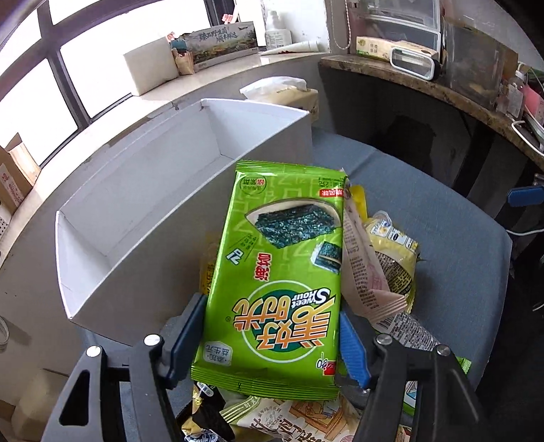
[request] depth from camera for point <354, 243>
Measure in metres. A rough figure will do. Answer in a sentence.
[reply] I'd estimate 0.16m.
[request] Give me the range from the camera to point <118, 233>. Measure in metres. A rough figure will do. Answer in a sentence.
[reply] Point <118, 233> sits about 0.29m away.
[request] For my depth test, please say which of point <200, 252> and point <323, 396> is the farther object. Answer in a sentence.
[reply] My answer is point <200, 252>.
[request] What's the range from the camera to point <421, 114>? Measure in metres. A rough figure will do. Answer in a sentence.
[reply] The camera is 0.94m from point <421, 114>.
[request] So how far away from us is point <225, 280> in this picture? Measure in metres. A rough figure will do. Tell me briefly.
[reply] Looks like 0.11m.
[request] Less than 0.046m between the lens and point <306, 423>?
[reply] No
